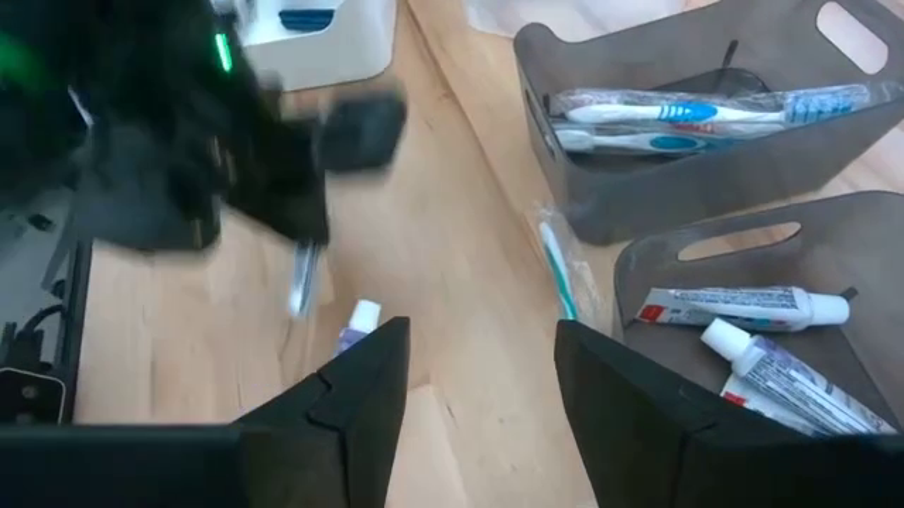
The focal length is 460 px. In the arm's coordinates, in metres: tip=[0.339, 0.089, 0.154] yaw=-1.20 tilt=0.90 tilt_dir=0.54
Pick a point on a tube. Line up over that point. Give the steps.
Tube: at (767, 366)
Where the gripper would land: (529, 441)
Offset right in the image ≈ 0.119 m
Offset up in the image ≈ 0.028 m
Image right, in the arm's axes = (cos(yaw), sin(yaw)) = (cos(-1.20), sin(-1.20)) = (0.362, -0.932)
Image up, in the arm's axes = (-sin(yaw), cos(yaw)) = (0.932, 0.362)
Move = offset right × image right + offset up × image up = 0.119 × (0.362, -0.932) + 0.028 × (0.932, 0.362) = (0.069, -0.101) m
Goal = tip + move = (0.339, 0.089) + (0.069, -0.101) = (0.408, -0.012) m
Distance to move = √(0.069² + (-0.101)²) = 0.122 m
Lined up before the move (within 0.02 m)? 0.122 ≥ 0.02, so no
